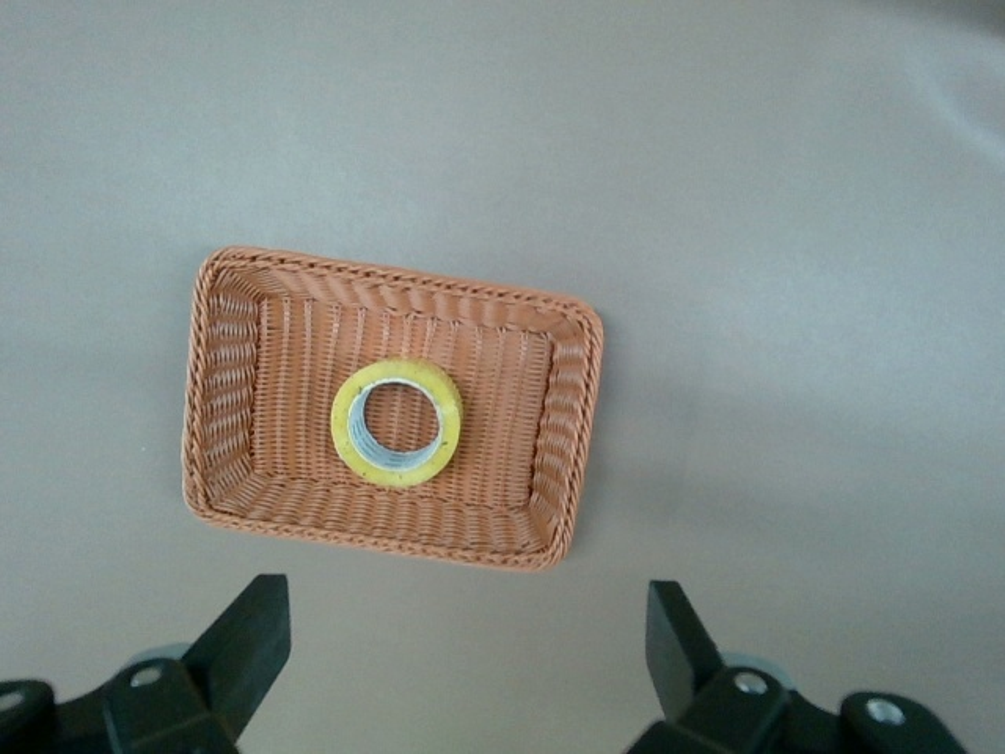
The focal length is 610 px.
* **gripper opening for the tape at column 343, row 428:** 11.5cm
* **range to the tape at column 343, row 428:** 53.0cm
